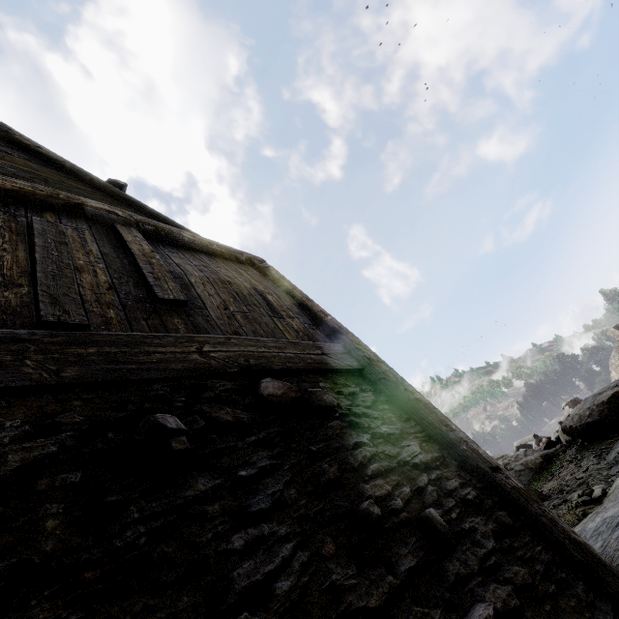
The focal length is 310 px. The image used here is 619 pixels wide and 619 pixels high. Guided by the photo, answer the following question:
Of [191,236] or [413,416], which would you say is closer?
[413,416]

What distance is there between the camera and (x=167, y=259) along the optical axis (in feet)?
11.1

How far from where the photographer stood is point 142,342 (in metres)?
2.01

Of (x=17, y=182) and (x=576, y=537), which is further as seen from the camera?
(x=17, y=182)

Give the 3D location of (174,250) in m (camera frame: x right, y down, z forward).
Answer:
(-1.65, -0.72, 3.79)

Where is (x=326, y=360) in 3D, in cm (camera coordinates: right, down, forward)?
(17, 51, 310)

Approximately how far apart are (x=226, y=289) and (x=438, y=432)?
2552 mm

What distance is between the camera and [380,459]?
2221 mm

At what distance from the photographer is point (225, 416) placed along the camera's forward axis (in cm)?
189

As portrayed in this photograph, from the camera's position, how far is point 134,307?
234cm

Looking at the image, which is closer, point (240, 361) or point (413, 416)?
point (240, 361)

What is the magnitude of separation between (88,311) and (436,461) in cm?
283

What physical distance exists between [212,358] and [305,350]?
1049 millimetres

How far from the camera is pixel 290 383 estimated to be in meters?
2.53

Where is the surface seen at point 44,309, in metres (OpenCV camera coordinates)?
(-1.55, 0.00, 1.81)

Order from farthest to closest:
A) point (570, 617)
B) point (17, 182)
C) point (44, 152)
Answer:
point (44, 152) > point (17, 182) > point (570, 617)

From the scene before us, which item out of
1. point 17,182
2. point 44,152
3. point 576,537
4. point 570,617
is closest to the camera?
point 570,617

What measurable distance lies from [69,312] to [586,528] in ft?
21.3

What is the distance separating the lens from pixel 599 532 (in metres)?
3.70

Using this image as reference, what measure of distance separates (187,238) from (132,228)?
701 mm

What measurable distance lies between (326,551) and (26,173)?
499 cm

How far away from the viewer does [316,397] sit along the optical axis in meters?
2.31

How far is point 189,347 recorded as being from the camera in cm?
220
